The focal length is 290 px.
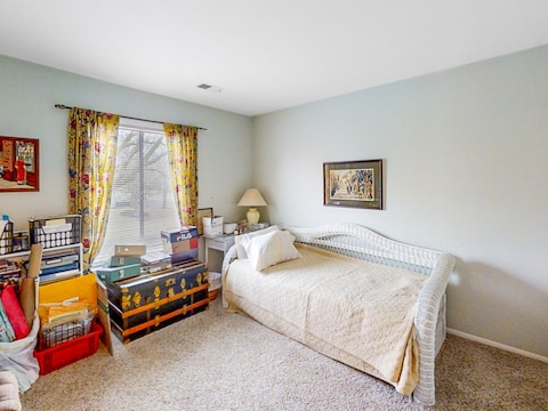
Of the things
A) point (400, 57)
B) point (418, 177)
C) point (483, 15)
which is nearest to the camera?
point (483, 15)

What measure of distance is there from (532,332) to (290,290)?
199 cm

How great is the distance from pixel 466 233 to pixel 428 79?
1.49m

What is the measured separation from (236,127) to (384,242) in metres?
2.61

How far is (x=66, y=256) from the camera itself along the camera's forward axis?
2.60 meters

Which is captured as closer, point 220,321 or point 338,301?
point 338,301

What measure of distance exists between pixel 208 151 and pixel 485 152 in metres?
3.08

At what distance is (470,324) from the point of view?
255cm

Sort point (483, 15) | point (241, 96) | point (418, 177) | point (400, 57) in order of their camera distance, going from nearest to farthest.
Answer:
point (483, 15), point (400, 57), point (418, 177), point (241, 96)

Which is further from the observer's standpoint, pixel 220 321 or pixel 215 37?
pixel 220 321

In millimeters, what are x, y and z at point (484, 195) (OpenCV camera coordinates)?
(1831, -83, 2425)

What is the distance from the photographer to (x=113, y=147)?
9.81ft

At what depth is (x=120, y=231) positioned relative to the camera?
3.21 meters

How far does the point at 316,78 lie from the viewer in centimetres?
285

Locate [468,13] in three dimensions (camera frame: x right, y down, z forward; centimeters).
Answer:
(121, -119, 174)

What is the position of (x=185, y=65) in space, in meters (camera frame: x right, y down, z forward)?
(-0.78, -1.24, 2.57)

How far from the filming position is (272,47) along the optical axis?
2.21m

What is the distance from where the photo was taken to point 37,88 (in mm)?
2558

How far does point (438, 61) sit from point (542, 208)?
1451mm

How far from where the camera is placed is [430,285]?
202 cm

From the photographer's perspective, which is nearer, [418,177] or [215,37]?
[215,37]

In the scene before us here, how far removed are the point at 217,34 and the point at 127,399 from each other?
2570 mm

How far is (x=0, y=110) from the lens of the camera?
7.86 ft
